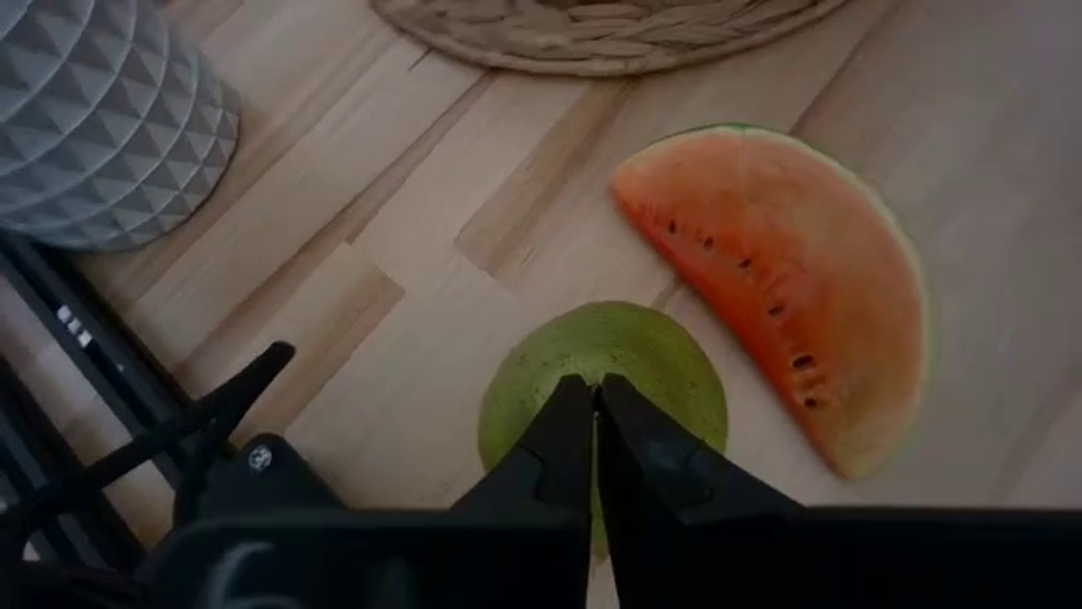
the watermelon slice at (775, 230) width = 6.7 centimetres.
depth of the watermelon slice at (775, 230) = 20.1 centimetres.
